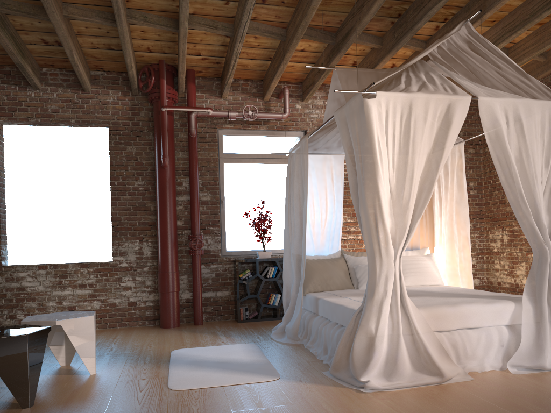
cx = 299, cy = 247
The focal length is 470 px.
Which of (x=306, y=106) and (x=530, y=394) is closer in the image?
(x=530, y=394)

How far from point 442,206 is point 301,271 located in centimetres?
204

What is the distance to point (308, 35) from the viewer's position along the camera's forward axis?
530 cm

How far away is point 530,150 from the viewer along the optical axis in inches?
146

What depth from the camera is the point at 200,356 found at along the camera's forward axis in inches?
173

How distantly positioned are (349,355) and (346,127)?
1776 mm

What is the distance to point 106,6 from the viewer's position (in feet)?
15.5

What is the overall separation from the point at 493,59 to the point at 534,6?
5.32ft

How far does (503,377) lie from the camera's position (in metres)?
3.46

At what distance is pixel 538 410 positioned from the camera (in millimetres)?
2779

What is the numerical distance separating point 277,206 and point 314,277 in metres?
1.95

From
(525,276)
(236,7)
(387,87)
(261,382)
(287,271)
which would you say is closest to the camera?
(261,382)

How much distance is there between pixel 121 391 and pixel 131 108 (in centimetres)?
418

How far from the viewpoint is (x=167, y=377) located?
3.75 m

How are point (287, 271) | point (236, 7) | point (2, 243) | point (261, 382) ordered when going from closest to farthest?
point (261, 382), point (236, 7), point (287, 271), point (2, 243)

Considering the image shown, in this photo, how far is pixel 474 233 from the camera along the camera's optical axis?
25.0ft

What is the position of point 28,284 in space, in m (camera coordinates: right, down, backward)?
(-3.40, 0.46, -5.97)

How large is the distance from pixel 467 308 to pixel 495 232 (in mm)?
4126

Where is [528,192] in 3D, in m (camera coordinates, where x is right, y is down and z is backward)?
(1.81, -0.44, -3.75)

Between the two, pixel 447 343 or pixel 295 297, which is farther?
pixel 295 297

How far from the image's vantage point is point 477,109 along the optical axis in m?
7.65

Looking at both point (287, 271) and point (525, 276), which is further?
point (525, 276)

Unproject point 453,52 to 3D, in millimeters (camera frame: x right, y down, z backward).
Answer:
(1298, -1653, -4019)
